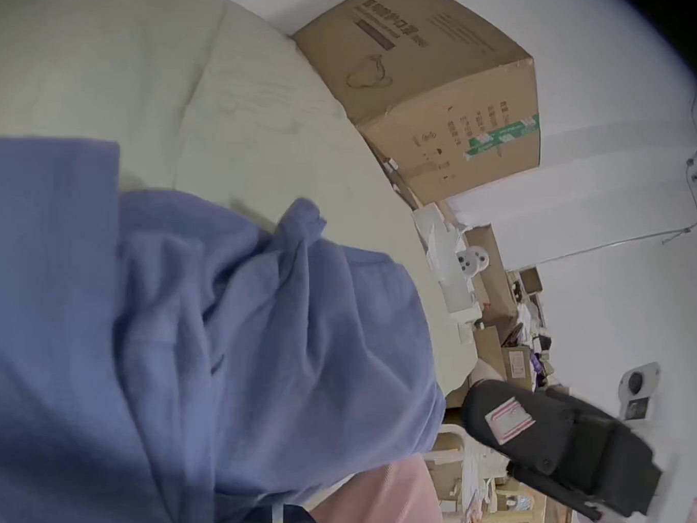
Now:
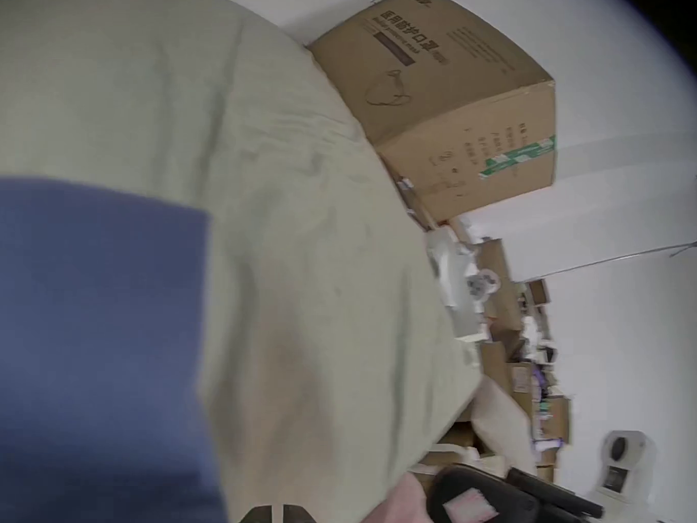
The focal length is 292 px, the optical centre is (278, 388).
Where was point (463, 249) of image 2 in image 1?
[451, 226]
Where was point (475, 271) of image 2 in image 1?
[464, 247]
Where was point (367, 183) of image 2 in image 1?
[349, 155]
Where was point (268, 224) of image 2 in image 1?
[242, 167]
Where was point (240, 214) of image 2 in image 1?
[215, 155]
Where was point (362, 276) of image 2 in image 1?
[343, 230]
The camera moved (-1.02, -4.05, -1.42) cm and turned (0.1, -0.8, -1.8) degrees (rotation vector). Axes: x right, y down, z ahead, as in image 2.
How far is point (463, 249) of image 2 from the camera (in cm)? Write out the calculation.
In image 1: (451, 226)
Lens distortion: too large to triangulate
Depth by eye: about 58.2 cm
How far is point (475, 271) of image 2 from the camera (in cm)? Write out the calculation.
In image 1: (464, 247)
Lens distortion: too large to triangulate
Depth by eye: about 58.3 cm
